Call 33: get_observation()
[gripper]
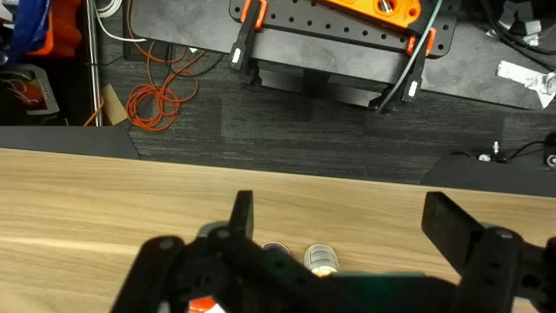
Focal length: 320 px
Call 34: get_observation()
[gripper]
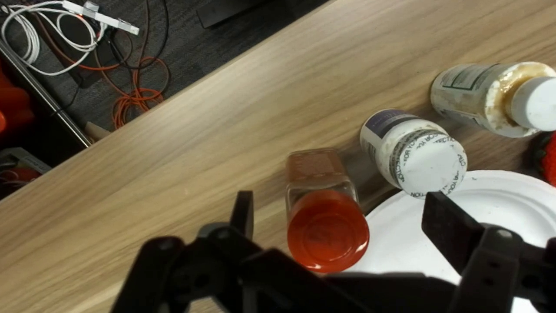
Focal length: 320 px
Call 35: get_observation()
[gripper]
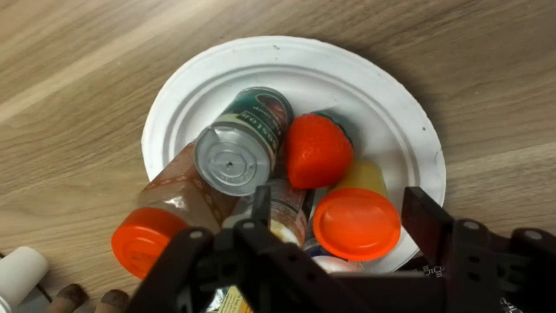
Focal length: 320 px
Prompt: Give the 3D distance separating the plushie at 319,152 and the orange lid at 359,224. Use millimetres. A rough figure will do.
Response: Approximately 48 millimeters

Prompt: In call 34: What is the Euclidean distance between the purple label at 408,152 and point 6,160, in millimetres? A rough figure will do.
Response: Approximately 1504 millimeters

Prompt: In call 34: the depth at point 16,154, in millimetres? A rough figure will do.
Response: Approximately 1204 millimeters

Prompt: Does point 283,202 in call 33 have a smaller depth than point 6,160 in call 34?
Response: Yes

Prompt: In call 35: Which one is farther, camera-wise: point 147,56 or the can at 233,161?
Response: Point 147,56

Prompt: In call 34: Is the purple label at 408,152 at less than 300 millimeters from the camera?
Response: Yes

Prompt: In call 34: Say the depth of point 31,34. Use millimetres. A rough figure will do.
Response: Approximately 1261 millimeters

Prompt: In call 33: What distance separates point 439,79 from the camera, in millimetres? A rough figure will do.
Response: Approximately 434 millimeters

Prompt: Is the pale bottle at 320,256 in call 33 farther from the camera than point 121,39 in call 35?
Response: Yes

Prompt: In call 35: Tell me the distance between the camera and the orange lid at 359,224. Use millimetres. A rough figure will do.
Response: Approximately 185 millimeters

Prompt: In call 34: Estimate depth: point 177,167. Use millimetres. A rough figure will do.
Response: Approximately 273 millimeters

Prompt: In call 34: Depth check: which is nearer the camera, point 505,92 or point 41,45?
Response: Point 505,92

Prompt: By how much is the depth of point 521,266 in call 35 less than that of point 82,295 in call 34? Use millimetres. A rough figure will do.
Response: 202 millimeters

